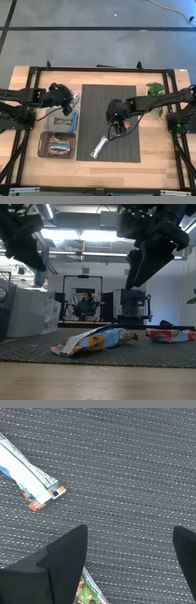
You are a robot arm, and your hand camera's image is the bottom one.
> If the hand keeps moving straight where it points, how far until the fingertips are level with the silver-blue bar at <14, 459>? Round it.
9 centimeters.
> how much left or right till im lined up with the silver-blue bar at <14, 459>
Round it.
11 centimeters left.
